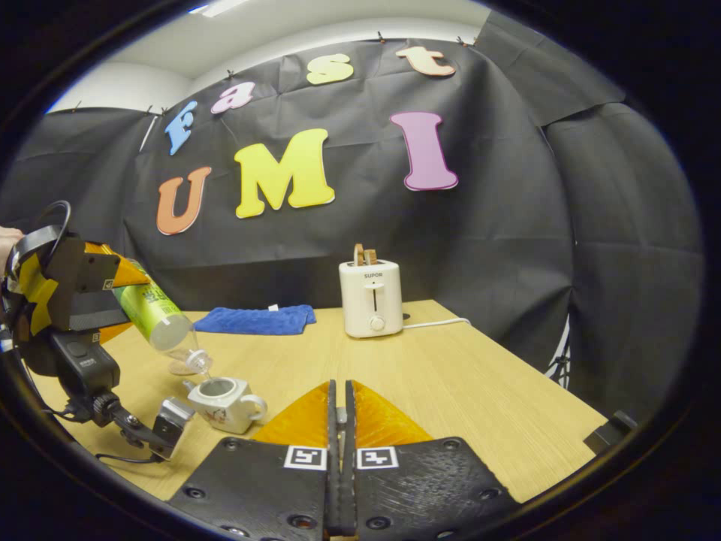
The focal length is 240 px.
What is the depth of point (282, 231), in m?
0.730
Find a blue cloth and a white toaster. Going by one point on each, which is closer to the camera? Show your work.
Blue cloth: at (236, 321), depth ≈ 60.1 cm
White toaster: at (369, 280), depth ≈ 46.8 cm
Comparison: 46.8 < 60.1
Answer: white toaster
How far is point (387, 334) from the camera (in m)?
0.488
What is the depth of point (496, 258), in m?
0.601
